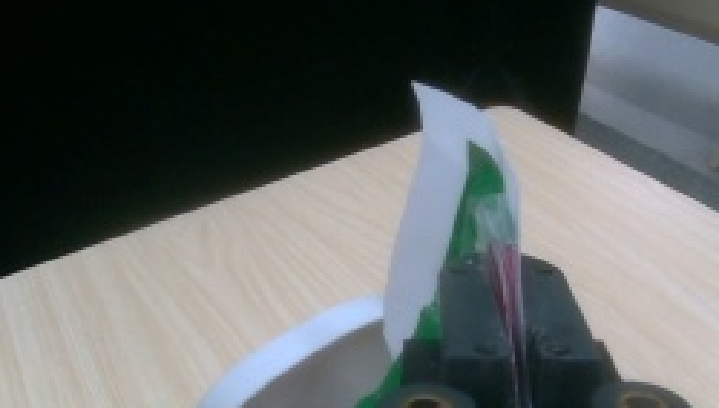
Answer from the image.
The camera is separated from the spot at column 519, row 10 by 124.3 centimetres.
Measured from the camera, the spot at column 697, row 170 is 180.5 centimetres away.
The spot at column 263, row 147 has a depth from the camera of 96.0 centimetres.
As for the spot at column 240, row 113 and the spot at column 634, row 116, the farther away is the spot at column 634, row 116.
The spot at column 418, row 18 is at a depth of 104.2 centimetres.
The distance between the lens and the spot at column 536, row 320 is 8.2 centimetres.
